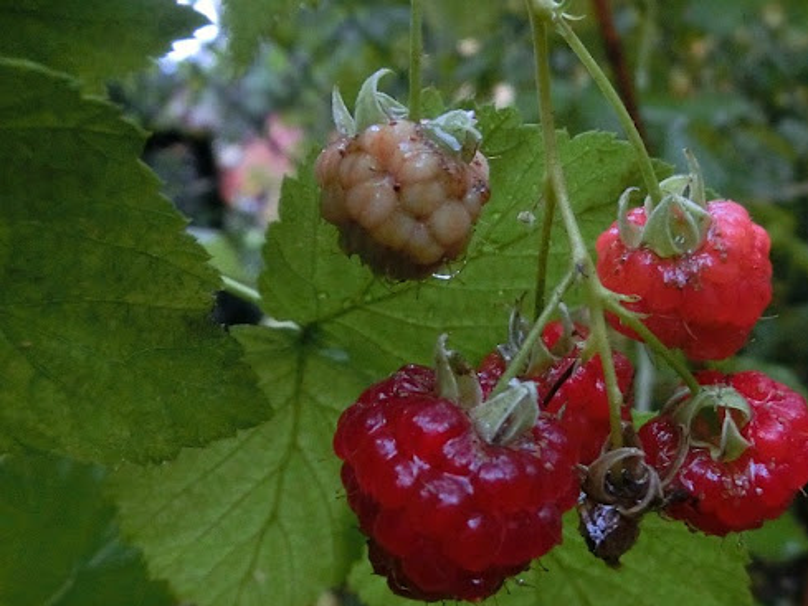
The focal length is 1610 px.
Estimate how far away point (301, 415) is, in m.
0.180
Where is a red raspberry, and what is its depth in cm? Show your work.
Pixel: (450, 489)
Opposite edges: (337, 425), (549, 549)
Apparent size = sqrt((549 - 337)^2 + (549 - 425)^2) = 246 px
Real size: about 2.1 cm
Distance = focal length * real size / apparent size = 1610 * 2.1 / 246 = 13.7 cm
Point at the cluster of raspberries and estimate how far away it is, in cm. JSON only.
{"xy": [564, 445], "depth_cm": 14.3}
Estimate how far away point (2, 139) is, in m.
0.140
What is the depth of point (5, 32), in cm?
15.5
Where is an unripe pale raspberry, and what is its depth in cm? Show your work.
Pixel: (400, 198)
Opposite edges: (316, 164), (471, 227)
Apparent size = sqrt((471 - 316)^2 + (227 - 164)^2) = 167 px
Real size: about 1.5 cm
Distance = focal length * real size / apparent size = 1610 * 1.5 / 167 = 14.5 cm
